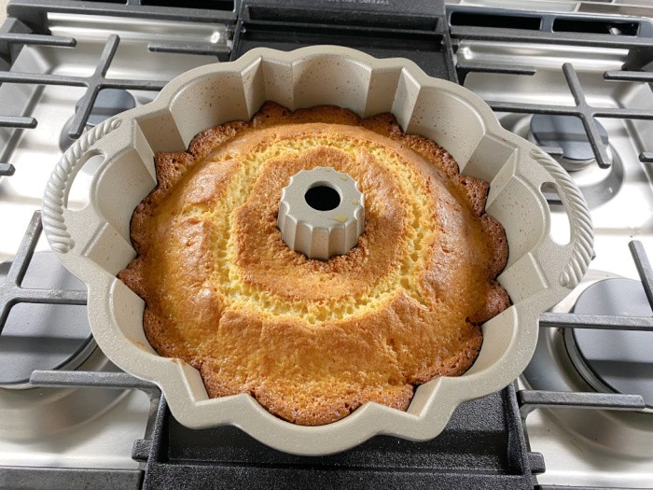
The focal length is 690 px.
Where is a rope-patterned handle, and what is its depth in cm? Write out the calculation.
Position in the image: (574, 218)
Endpoints: (540, 149), (581, 278)
Size in pixels = √((581 - 540)² + (278 - 149)²) = 135 px
Physical size ≈ 7.6 cm
Distance = focal length · physical size / size in pixels = 690 · 7.6 / 135 = 38.8 cm
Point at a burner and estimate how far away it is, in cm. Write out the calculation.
Position in the image: (614, 345)
Endpoints: (605, 280), (620, 392)
Size in pixels = √((620 - 605)² + (392 - 280)²) = 113 px
Physical size ≈ 7.0 cm
Distance = focal length · physical size / size in pixels = 690 · 7.0 / 113 = 42.7 cm
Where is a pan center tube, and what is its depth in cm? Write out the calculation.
Position in the image: (321, 213)
Endpoints: (317, 259), (325, 167)
Size in pixels = √((325 - 317)² + (259 - 167)²) = 92 px
Physical size ≈ 5.3 cm
Distance = focal length · physical size / size in pixels = 690 · 5.3 / 92 = 39.8 cm
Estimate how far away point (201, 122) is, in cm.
47.0
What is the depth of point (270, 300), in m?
0.393
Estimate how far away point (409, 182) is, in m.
0.445
